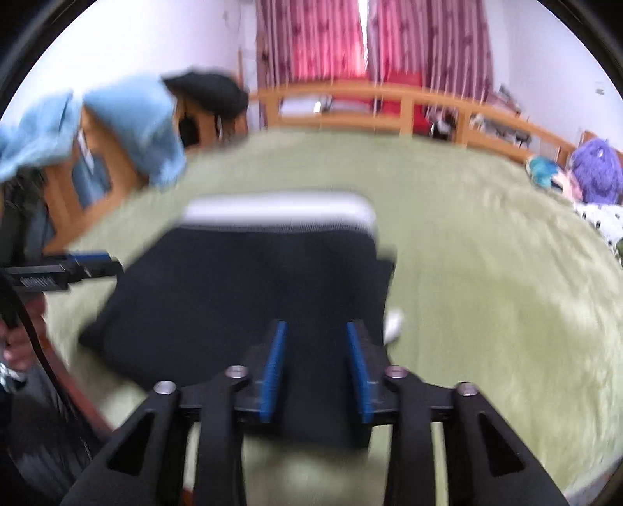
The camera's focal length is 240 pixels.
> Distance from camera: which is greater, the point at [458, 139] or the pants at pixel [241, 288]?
The point at [458, 139]
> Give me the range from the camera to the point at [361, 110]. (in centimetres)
162.0 centimetres
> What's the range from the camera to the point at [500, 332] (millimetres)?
214 millimetres
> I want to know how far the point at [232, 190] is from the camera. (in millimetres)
565 millimetres
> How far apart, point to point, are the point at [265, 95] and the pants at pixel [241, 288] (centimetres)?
118.5 centimetres
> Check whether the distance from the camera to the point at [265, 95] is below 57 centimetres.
Nope
